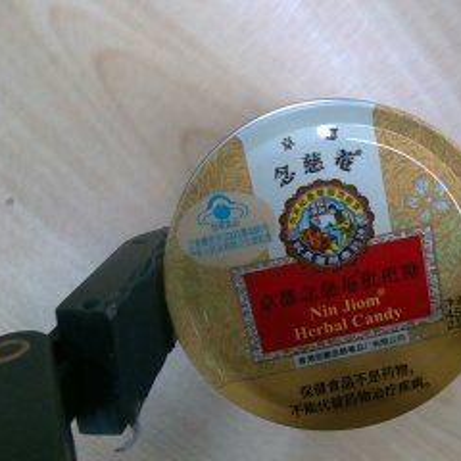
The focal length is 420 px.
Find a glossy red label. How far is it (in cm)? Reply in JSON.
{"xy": [342, 304], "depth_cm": 8.1}
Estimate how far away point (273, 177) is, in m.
0.07
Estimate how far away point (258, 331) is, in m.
0.08
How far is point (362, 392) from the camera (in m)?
0.09
